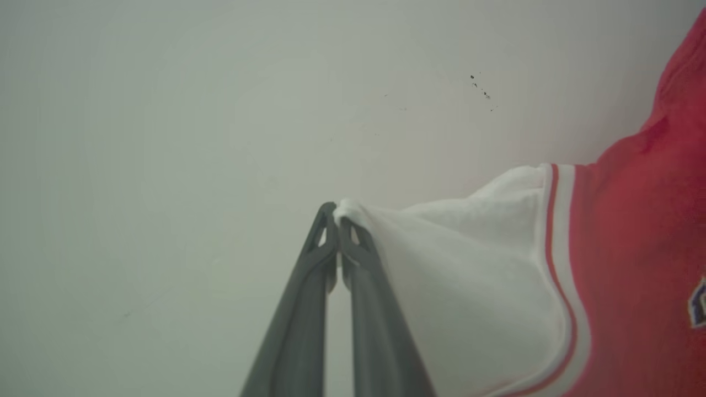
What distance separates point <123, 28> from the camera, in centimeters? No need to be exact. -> Approximately 25 centimeters.
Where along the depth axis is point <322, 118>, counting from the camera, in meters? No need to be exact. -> Approximately 0.24 meters.
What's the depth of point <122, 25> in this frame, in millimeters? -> Approximately 247 millimeters.
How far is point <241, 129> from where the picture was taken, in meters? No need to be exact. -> Approximately 0.24 meters.
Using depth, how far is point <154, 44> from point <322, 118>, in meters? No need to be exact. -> Approximately 0.18 meters.
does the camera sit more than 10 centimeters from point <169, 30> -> Yes.
